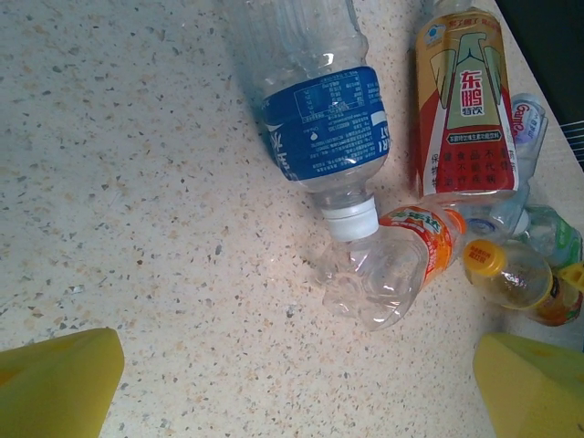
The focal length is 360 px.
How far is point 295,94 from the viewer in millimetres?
170

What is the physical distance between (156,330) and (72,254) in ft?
0.174

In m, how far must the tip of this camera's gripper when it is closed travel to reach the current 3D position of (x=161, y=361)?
0.110

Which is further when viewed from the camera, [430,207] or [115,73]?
[430,207]

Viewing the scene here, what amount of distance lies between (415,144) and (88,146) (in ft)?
0.828

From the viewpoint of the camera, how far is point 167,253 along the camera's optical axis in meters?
0.177

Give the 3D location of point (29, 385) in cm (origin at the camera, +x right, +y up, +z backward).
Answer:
(-4.7, -3.0, -6.3)

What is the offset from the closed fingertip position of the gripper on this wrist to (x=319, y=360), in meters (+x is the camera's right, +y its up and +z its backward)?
(0.017, -0.061, -0.144)

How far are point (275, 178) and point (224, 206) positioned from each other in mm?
39

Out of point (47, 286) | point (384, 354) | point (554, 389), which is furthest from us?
point (384, 354)

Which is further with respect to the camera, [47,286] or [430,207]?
[430,207]

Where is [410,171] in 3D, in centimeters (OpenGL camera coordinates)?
(10.1, 4.1, -30.4)

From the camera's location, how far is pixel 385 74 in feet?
0.937

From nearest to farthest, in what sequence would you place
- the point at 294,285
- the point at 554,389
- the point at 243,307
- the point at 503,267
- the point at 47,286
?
1. the point at 554,389
2. the point at 47,286
3. the point at 243,307
4. the point at 294,285
5. the point at 503,267

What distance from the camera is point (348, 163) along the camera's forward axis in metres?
0.176

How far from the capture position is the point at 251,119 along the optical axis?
208 millimetres

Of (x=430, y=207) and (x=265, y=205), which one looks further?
(x=430, y=207)

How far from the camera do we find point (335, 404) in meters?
0.246

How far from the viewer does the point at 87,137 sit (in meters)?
0.156

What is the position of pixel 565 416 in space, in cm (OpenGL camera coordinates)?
(4.9, -3.6, -6.3)

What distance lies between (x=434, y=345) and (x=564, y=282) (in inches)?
5.78

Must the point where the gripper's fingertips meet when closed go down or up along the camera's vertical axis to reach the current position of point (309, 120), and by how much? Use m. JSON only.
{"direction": "up", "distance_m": 0.081}

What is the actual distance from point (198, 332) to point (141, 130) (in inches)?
4.17

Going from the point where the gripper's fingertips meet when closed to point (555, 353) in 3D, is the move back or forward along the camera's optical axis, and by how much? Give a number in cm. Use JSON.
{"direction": "back", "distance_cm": 1.7}

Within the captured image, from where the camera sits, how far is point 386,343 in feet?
0.922

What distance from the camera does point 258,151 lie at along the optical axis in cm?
21.1
